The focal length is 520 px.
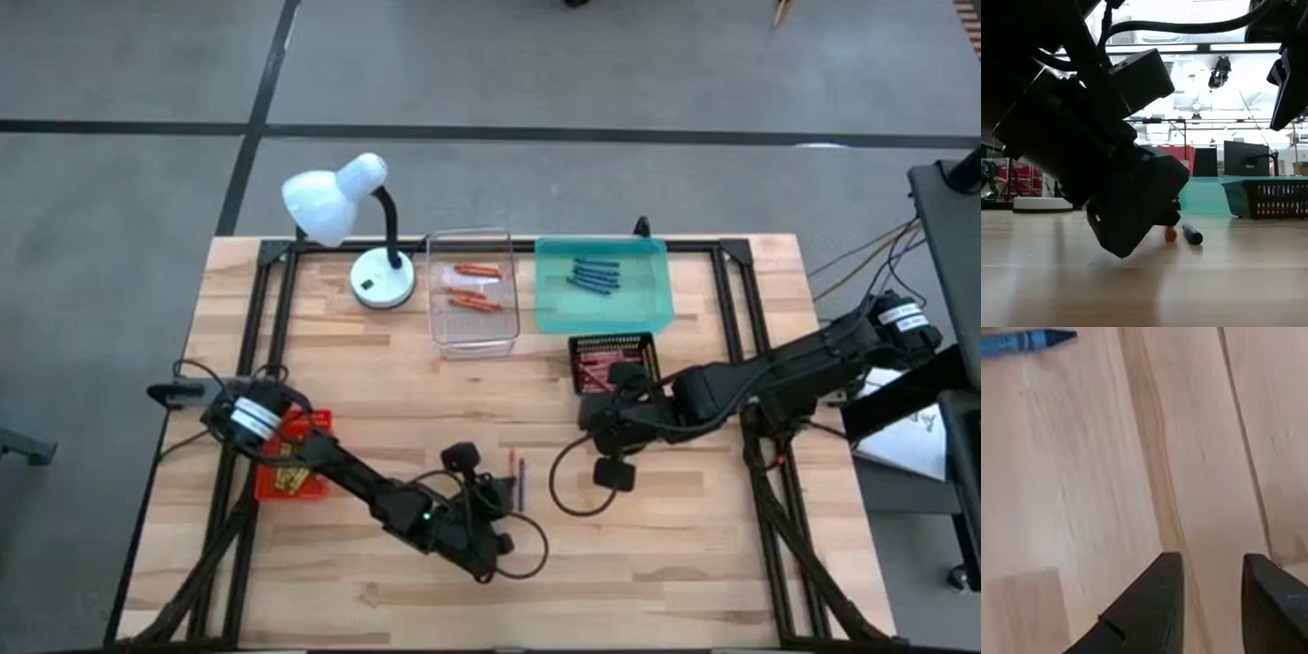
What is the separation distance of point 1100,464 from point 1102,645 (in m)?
0.15

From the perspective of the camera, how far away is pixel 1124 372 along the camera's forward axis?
22.4 centimetres

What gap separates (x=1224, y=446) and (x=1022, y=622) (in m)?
0.11

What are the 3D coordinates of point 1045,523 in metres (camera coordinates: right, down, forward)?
(-0.040, 0.013, 0.215)

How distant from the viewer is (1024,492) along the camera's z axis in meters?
0.22

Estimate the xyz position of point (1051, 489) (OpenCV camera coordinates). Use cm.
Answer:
(-3.8, 0.0, 21.6)

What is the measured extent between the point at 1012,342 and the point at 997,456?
4.8cm

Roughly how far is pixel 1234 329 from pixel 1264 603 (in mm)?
169

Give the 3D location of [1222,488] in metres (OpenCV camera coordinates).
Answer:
(0.034, -0.001, 0.219)

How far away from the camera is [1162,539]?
0.21m

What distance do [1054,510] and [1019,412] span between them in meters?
0.04

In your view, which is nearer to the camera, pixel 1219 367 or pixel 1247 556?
pixel 1247 556

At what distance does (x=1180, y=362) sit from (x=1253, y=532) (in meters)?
0.08

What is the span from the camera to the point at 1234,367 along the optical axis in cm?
22.6

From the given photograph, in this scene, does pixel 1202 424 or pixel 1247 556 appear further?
pixel 1202 424

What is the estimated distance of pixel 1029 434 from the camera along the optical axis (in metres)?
0.22

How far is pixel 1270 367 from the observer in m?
0.23

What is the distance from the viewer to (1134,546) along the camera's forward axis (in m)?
0.21

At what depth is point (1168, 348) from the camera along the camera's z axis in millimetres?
226

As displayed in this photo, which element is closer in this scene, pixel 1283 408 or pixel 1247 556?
pixel 1247 556

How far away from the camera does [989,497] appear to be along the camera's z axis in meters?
0.21
